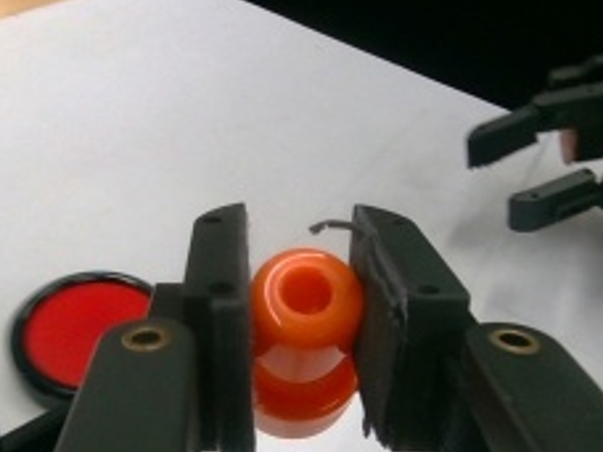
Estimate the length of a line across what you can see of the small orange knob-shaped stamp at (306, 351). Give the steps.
Physical span ≈ 3.4 cm
Edges: (306, 249), (306, 434)
Span in pixels = 434 - 249 = 185 px
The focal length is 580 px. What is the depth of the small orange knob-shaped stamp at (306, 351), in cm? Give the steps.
Distance = focal length · physical span / span in pixels = 580 · 3.4 / 185 = 10.7 cm
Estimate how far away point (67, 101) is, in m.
0.36
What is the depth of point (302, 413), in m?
0.10
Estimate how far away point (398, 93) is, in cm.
46.0
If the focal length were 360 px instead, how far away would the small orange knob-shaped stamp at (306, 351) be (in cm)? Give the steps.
Distance = focal length · physical span / span in pixels = 360 · 3.4 / 185 = 6.6 cm
